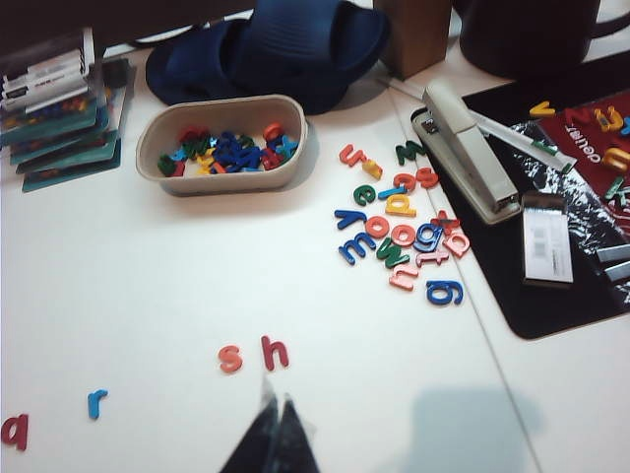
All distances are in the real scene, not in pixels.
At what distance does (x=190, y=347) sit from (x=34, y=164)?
1.103ft

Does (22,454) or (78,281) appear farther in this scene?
(78,281)

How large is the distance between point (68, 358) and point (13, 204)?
0.781ft

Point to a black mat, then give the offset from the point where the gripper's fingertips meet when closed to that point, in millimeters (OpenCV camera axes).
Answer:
[581,265], offset (240, -10, 303)

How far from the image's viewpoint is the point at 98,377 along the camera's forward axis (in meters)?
0.424

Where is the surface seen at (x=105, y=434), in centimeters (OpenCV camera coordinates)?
(-18.9, 17.5, 39.6)

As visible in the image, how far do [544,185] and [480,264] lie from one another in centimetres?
10.7

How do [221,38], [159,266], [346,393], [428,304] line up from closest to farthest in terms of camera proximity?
[346,393] < [428,304] < [159,266] < [221,38]

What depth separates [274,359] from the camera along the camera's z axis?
406mm

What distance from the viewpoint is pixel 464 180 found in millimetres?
458

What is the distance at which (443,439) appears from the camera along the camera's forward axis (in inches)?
13.86

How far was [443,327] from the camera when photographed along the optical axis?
0.396 m

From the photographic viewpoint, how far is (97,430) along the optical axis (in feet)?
1.308

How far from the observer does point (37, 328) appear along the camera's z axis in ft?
1.514

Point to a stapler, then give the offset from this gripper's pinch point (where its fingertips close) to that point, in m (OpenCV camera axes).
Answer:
(462,163), offset (0.156, -0.112, 0.371)

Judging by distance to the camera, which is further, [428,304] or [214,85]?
[214,85]

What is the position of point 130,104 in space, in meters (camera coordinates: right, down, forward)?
(-0.260, -0.178, 0.616)

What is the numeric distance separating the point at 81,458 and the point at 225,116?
1.229 ft

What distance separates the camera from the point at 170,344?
1.409 feet
